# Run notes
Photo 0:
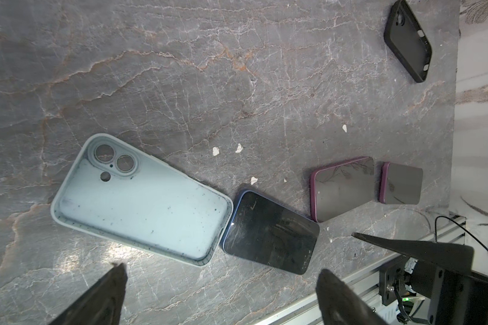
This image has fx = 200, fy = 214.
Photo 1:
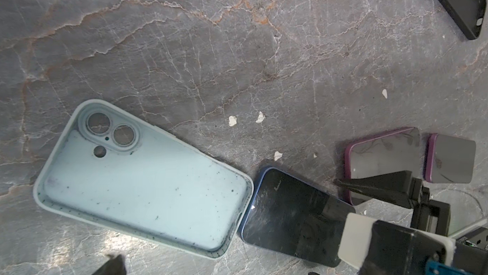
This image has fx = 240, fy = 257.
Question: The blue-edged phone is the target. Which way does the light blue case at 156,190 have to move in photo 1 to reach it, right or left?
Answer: right

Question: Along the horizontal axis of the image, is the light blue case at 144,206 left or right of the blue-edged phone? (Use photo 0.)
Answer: left

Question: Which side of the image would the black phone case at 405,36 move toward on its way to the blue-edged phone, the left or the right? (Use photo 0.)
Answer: left

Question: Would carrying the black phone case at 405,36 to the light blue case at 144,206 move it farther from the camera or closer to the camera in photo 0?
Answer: closer

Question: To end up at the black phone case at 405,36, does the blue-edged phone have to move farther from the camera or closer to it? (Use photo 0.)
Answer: farther

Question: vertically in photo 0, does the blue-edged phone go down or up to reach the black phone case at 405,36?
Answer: up

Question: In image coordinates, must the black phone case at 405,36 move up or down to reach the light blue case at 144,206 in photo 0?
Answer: down

